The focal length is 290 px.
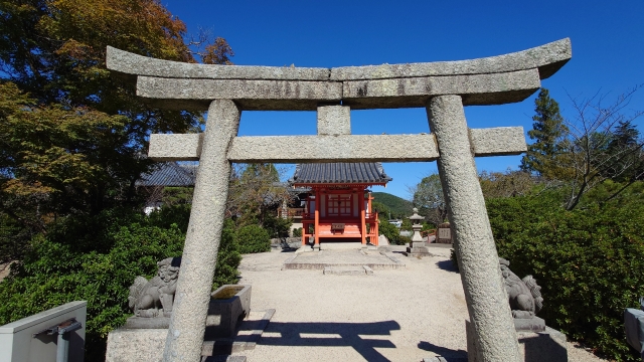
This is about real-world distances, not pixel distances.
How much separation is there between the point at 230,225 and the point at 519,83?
8171 mm

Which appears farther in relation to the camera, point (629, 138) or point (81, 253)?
point (629, 138)

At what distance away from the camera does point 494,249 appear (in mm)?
2529

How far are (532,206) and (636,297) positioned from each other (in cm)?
475

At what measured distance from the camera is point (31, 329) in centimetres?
240

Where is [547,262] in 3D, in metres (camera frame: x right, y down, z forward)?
(3.60, 1.31, 4.70)

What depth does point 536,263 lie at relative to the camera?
476cm

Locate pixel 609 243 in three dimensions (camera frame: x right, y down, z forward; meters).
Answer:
(3.94, 0.86, 4.04)

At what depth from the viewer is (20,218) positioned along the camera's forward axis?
6.04 m

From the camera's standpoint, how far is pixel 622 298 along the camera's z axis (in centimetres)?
370

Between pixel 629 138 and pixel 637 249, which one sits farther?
pixel 629 138

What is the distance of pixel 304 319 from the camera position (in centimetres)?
561

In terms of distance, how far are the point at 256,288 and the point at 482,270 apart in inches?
267

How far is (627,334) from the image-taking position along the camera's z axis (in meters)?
1.99

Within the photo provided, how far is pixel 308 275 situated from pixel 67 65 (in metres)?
8.43

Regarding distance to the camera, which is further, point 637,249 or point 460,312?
point 460,312

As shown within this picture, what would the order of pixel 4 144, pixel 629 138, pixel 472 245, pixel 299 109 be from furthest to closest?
pixel 629 138, pixel 4 144, pixel 299 109, pixel 472 245

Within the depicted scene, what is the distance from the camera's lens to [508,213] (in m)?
8.12

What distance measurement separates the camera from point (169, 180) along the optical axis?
19.2 m

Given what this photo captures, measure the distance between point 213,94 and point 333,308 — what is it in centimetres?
504

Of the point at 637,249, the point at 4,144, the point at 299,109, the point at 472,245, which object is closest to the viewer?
the point at 472,245

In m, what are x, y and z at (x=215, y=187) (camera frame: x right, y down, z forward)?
(-0.99, 0.06, 2.74)

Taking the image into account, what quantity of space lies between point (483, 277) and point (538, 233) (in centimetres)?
367
